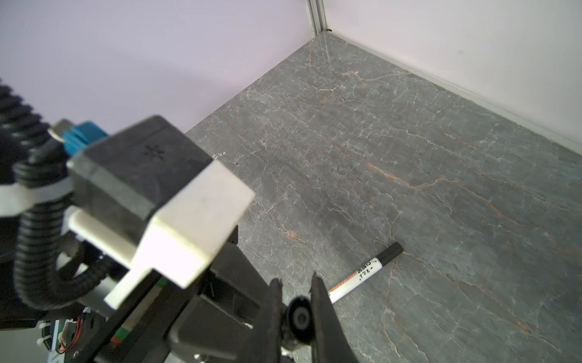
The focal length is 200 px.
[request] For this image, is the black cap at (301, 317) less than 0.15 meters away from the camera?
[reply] yes
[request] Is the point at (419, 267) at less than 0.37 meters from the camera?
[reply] yes
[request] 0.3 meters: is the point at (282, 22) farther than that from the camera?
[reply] yes
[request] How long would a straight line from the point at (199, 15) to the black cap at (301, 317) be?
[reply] 0.582 meters
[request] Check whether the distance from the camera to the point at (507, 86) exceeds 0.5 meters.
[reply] no
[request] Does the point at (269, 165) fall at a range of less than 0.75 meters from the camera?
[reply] yes
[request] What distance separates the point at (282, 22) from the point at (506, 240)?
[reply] 0.623 meters
